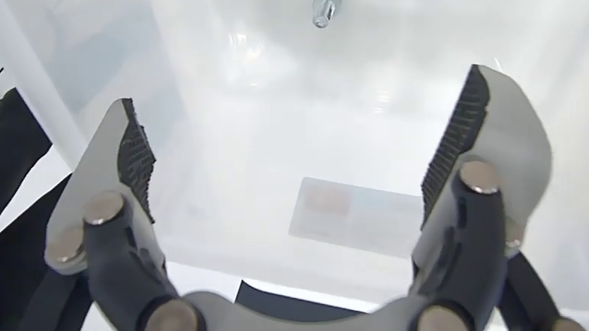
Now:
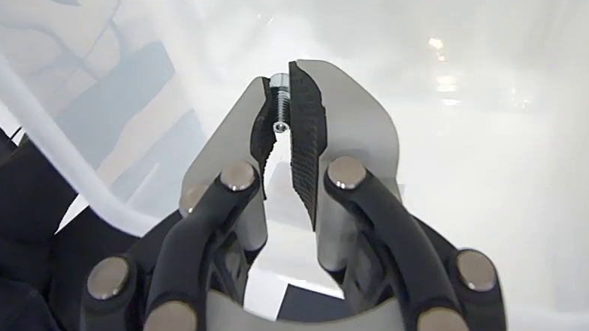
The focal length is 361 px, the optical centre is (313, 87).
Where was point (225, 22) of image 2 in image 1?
[242, 33]
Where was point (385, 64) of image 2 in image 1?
[403, 83]
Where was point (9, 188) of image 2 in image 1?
out of view
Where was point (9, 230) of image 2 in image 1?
out of view
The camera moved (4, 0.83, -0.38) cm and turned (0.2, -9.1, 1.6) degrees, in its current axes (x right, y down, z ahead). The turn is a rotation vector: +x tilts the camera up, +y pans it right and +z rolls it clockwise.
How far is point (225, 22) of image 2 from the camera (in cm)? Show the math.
In image 1: (242, 33)
Lens distortion: small
Corrected for the turn = (242, 33) rotated by (-0.2, 9.1, -1.6) degrees = (299, 36)
Shift in x = 299 - 225 = 74 px
Pixels from centre = 299 - 313 = -14 px
Depth = (focal length * move right - pixels from centre * move ahead) / shift = (361 * 4 - (-14) * (-0.38)) / 74 = (1444 - 5.32) / 74 = 1438.68 / 74 = 19.4 cm
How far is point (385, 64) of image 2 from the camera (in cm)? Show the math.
In image 1: (403, 83)
Lens distortion: small
Corrected for the turn = (403, 83) rotated by (-0.2, 9.1, -1.6) degrees = (467, 81)
Shift in x = 467 - 385 = 82 px
Pixels from centre = 467 - 313 = 154 px
Depth = (focal length * move right - pixels from centre * move ahead) / shift = (361 * 4 - 154 * (-0.38)) / 82 = (1444 - (-58.52)) / 82 = 1502.52 / 82 = 18.3 cm
